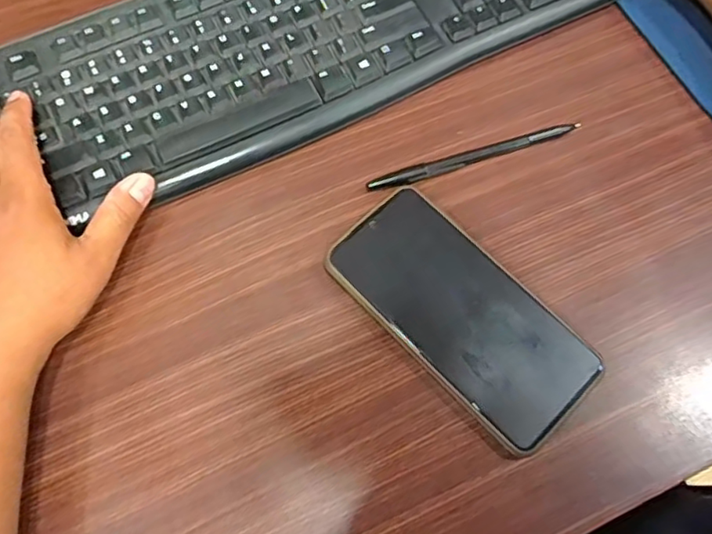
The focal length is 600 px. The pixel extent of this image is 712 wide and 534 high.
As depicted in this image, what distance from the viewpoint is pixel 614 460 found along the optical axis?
34.1cm

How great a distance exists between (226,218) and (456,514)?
0.22m

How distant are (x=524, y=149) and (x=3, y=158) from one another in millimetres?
321

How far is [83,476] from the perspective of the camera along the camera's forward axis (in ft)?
1.09

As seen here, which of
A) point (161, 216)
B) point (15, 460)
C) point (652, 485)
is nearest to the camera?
point (15, 460)

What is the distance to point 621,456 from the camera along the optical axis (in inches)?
13.41

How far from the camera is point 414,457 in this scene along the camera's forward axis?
0.34 meters

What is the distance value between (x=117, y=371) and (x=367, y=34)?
0.902 feet

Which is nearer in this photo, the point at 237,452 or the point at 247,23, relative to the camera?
the point at 237,452

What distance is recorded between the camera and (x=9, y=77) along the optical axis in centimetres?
39.9

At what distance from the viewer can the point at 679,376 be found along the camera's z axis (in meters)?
0.36

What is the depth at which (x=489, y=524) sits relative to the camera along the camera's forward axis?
0.33m

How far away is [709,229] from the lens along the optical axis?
0.39 meters

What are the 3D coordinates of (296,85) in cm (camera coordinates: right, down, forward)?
(-4.0, -12.1, 40.0)

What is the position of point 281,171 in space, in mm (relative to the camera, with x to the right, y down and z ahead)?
(-49, -63, 396)

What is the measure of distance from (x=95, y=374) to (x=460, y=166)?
26.0 cm

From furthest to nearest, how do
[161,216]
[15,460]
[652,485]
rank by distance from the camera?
[161,216]
[652,485]
[15,460]

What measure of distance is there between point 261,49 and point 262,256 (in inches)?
5.69

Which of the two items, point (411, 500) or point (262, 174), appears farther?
point (262, 174)

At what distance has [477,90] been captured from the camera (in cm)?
41.7

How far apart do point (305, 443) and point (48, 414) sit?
0.489ft

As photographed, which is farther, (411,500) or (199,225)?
(199,225)

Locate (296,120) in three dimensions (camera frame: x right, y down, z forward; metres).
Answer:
(-0.039, -0.097, 0.395)
